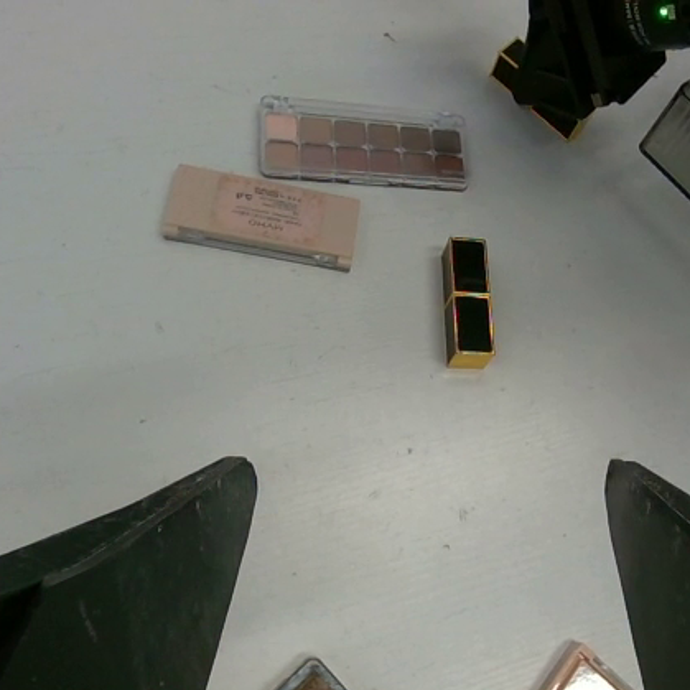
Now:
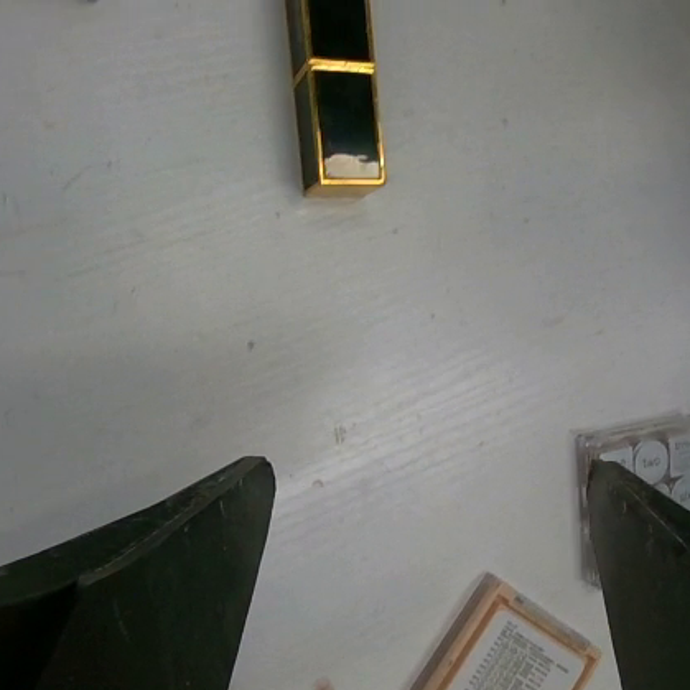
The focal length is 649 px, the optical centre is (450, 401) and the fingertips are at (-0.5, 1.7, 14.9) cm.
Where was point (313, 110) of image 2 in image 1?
[454, 316]
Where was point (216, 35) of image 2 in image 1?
[403, 286]
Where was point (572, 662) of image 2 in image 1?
out of view
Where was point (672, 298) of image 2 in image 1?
out of view
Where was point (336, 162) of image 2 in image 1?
[466, 343]
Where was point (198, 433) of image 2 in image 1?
[372, 502]
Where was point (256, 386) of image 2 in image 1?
[411, 477]
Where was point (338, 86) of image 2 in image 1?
[469, 304]
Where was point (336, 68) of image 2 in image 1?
[468, 295]
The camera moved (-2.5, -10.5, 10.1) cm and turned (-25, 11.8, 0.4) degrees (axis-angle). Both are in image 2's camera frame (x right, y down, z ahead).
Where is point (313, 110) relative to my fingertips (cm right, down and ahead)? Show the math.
In image 1: (454, 316)
Lens distortion: small
Corrected for the turn = (454, 316) rotated by (25, -11.8, -0.4) degrees = (303, -19)
Disparity in y = -19 − 110 = -129 px
Pixels from centre = -19 − 401 = -420 px
Depth = (focal length × move down − pixels from centre × move ahead) / disparity = (649 × (-10.5) − (-420) × 10.1) / (-129) = (-6814.5 − (-4242)) / (-129) = -2572.5 / (-129) = 19.9 cm
Right of the camera = (x − centre x) × depth / focal length = (313 − 450) × 19.9 / 649 = -4.2 cm
Down from the camera = (y − centre y) × depth / focal length = (110 − 401) × 19.9 / 649 = -8.9 cm
From the fingertips = (right, down, depth) − fingertips = (-4.2, -8.9, 19.9) − (-0.5, 1.7, 14.9) = (-3.7, -10.6, 5.0) cm
If I closed now, would that point be between the fingertips? no
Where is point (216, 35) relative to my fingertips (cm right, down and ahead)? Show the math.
In image 1: (403, 286)
Lens distortion: small
Corrected for the turn = (403, 286) rotated by (25, -11.8, -0.4) degrees = (235, -68)
Disparity in y = -68 − 35 = -103 px
Pixels from centre = -68 − 401 = -469 px
Depth = (focal length × move down − pixels from centre × move ahead) / disparity = (649 × (-10.5) − (-469) × 10.1) / (-103) = (-6814.5 − (-4736.9)) / (-103) = -2077.6 / (-103) = 20.2 cm
Right of the camera ≈ -7.3 cm
Down from the camera ≈ -11.6 cm
From the fingertips = (right, down, depth) − fingertips = (-7.3, -11.6, 20.2) − (-0.5, 1.7, 14.9) = (-6.8, -13.3, 5.3) cm
If I closed now, would that point be between the fingertips? no
